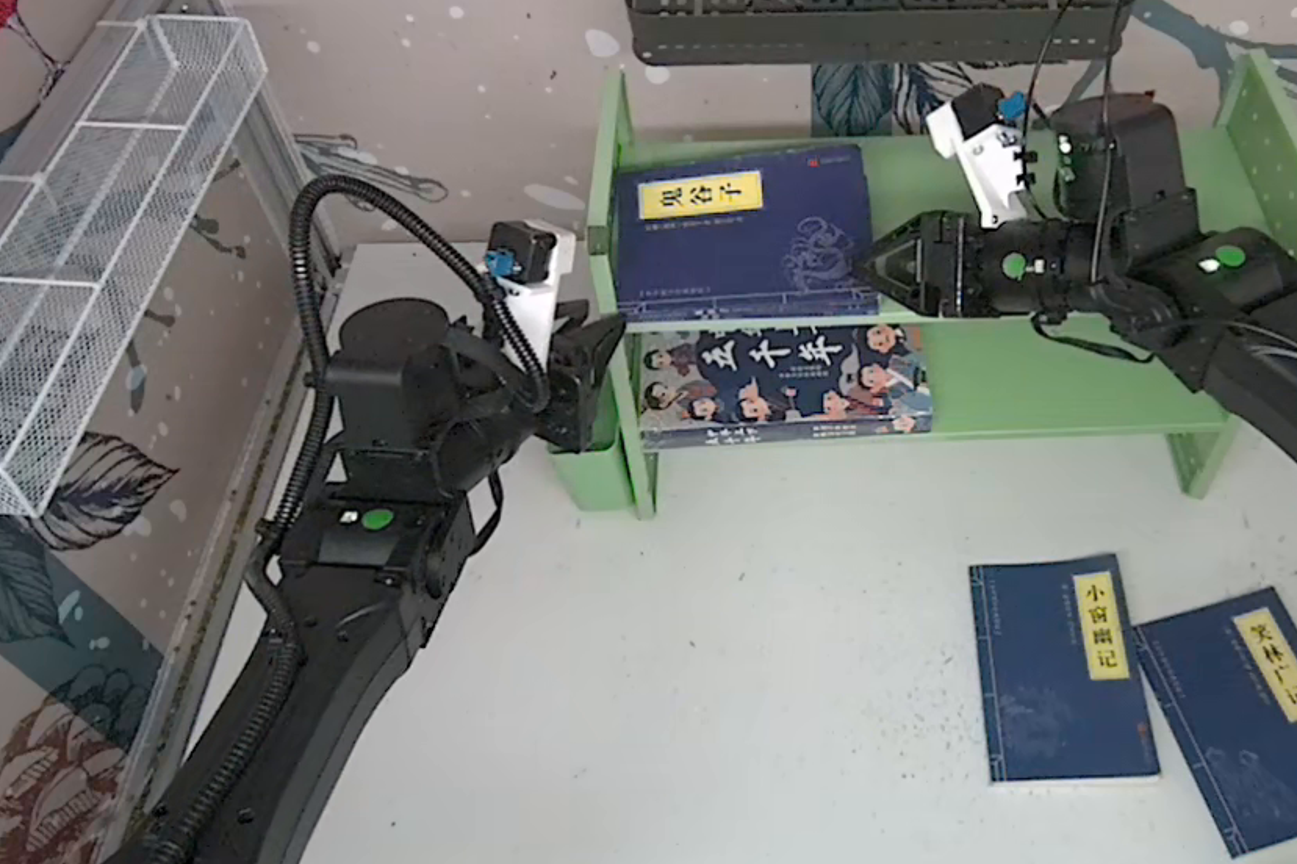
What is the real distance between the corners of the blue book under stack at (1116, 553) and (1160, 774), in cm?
17.8
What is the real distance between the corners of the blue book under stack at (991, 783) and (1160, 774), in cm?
12.7
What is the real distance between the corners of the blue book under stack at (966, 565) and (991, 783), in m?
0.179
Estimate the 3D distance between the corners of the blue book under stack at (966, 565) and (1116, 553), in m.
0.126
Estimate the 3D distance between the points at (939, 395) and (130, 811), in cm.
72.6
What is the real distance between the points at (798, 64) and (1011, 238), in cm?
46.4
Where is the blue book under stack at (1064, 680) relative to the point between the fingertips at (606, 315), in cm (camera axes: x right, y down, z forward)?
34.7, 28.9, 11.8
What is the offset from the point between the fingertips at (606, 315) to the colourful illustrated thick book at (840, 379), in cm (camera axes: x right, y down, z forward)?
16.8, 4.9, 13.3
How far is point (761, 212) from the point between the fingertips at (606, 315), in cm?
13.7
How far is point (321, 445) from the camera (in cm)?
60.4
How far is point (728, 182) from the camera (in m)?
0.842
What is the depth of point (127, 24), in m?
0.901
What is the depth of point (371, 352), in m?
0.590
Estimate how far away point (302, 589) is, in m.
0.549
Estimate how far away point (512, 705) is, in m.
0.902
